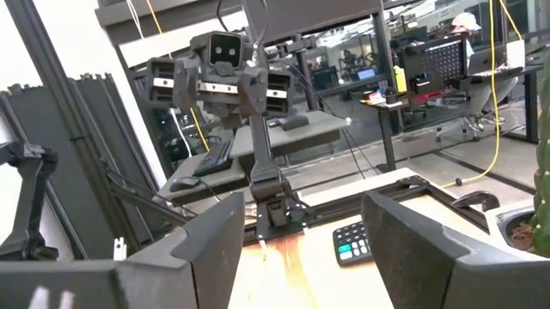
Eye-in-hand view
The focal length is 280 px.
distance camera to the point at column 430, row 122: 377.1 centimetres
measured distance the point at column 534, row 57 to the point at column 392, row 209: 328.8 centimetres
3D dist the point at column 529, row 248 to the point at column 230, row 179: 87.9 centimetres
depth offset the point at column 534, row 57 relative to the point at column 529, row 248: 209.5 centimetres
the point at column 151, row 83 depth (from camera): 37.7 centimetres
